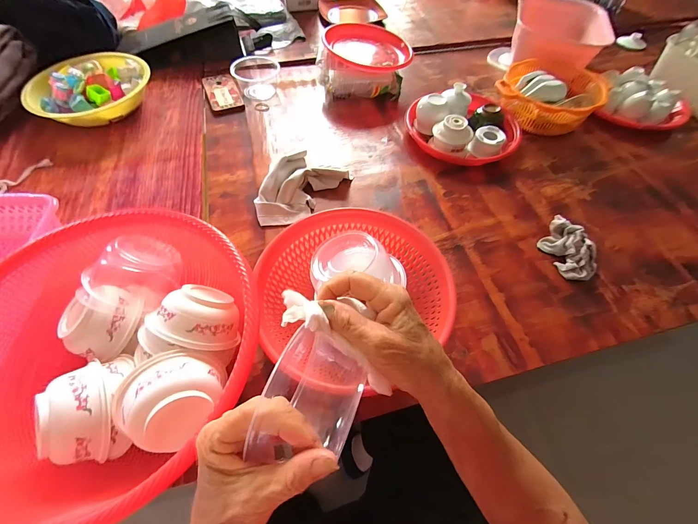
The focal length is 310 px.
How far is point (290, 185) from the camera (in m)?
0.564
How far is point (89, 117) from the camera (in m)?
0.662
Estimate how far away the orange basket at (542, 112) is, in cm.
72.6
